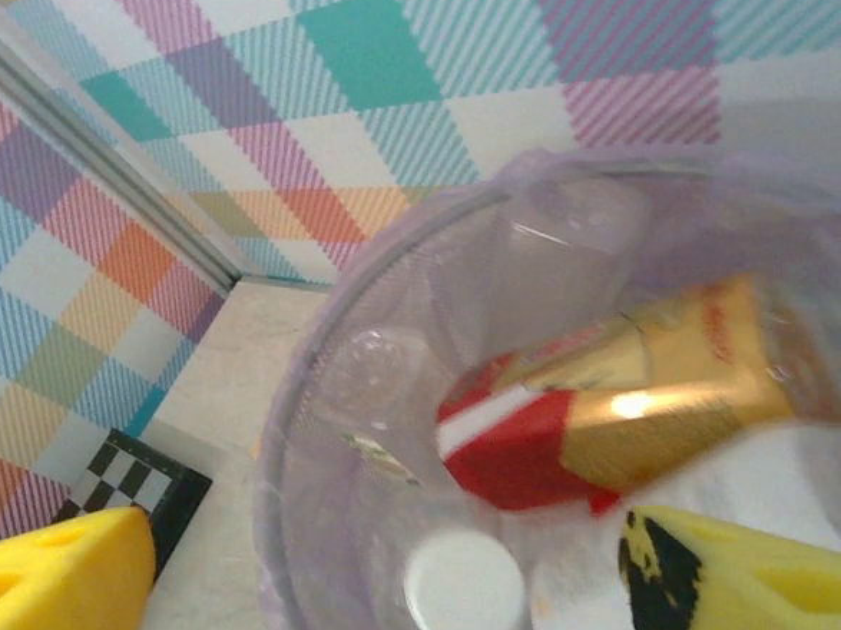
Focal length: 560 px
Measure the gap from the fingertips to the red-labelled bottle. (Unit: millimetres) 135
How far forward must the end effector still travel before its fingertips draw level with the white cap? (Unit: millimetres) 37
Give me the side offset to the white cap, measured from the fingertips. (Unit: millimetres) 23 right
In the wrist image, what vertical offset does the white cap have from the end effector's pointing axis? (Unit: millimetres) 62 down
